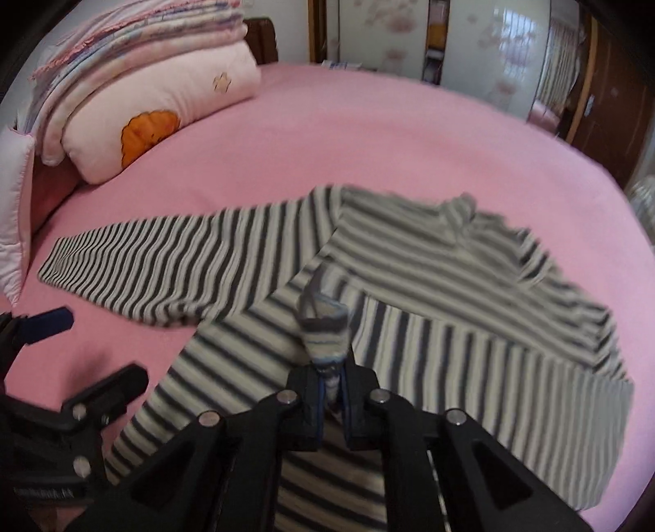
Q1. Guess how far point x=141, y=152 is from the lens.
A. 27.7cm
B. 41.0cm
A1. B

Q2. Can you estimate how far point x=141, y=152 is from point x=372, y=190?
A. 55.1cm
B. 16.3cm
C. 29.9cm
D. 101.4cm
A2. A

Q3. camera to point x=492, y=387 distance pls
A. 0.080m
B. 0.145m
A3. B

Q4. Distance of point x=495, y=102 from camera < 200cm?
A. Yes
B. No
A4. A

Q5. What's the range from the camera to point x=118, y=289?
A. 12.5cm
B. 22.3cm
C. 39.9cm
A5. B

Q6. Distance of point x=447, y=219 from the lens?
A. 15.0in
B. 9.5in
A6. B

